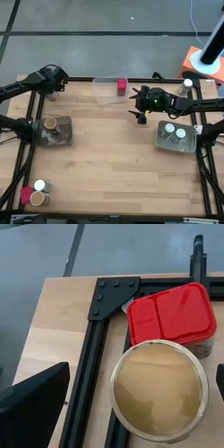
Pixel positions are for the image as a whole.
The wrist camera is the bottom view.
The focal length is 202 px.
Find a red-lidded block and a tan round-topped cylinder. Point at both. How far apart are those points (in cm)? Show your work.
Red-lidded block: at (171, 314), depth ≈ 15.8 cm
Tan round-topped cylinder: at (158, 389), depth ≈ 12.0 cm
Offset in the image plane ≈ 5.2 cm
Depth offset = 15.8 − 12.0 = 3.8 cm
Straight-line distance = √(offset in the image plane² + depth offset²) = √(5.2² + 3.8²) = 6.4 cm
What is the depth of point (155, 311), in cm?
16.4
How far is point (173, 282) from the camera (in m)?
0.232
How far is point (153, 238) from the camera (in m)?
1.272
